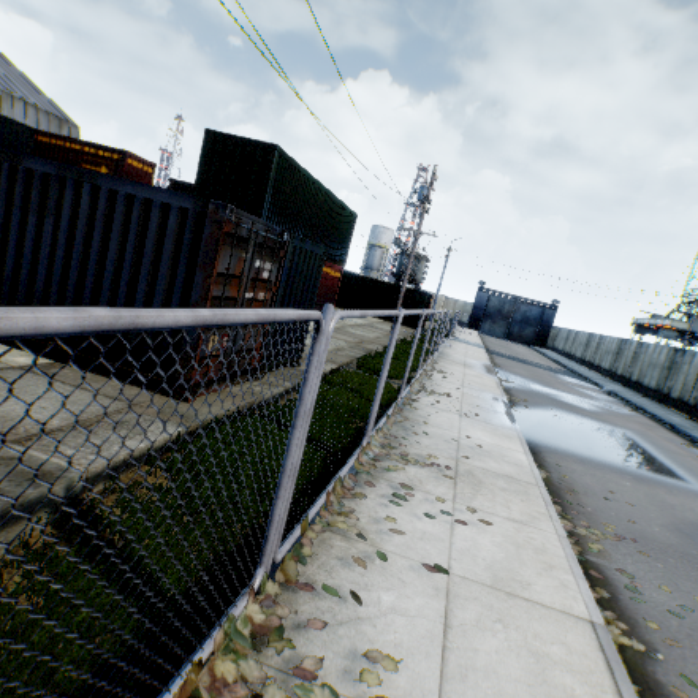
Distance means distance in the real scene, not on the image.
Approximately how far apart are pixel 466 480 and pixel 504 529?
4.78ft

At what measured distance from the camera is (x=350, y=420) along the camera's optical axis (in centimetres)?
968

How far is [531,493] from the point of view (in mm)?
7543

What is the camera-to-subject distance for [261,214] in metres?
17.1

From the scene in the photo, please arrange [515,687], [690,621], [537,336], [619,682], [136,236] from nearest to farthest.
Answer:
[515,687]
[619,682]
[690,621]
[136,236]
[537,336]

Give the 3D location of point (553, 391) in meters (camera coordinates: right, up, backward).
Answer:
(9.60, -2.04, -23.30)

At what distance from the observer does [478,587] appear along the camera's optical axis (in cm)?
453

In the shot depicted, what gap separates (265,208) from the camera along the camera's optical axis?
1715 cm

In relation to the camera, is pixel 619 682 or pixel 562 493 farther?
pixel 562 493

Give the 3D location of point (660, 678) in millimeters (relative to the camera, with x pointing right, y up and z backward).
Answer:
(2702, -2852, -4144)

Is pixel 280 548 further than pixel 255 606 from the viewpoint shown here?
Yes

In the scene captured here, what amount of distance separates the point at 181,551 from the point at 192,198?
4957 millimetres

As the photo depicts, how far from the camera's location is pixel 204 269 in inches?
297

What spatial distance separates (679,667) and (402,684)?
3.01 m

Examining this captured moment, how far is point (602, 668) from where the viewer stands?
12.4 feet

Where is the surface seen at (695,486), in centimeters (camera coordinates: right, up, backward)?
(820, -326, -1150)

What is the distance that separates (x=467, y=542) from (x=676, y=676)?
212 centimetres

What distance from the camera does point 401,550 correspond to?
489 centimetres

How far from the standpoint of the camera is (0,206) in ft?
27.3

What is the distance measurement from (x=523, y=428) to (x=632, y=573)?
7.31 meters

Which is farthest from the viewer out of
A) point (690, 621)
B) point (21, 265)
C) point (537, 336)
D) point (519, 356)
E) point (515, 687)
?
point (537, 336)

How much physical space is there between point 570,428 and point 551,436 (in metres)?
2.31

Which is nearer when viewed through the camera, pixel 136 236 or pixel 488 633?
pixel 488 633
